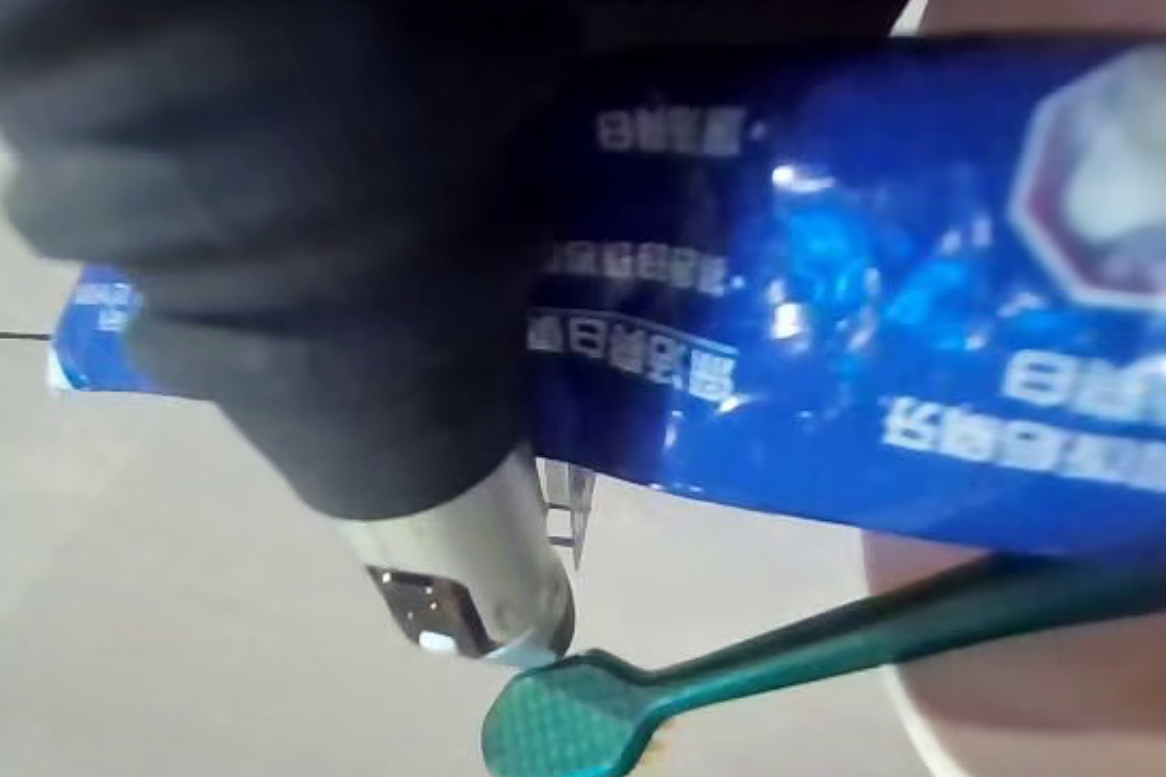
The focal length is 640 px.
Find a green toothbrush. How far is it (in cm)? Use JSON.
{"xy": [564, 726], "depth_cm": 10.6}
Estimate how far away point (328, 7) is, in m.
0.040
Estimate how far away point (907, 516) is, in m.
0.067
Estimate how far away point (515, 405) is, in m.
0.076
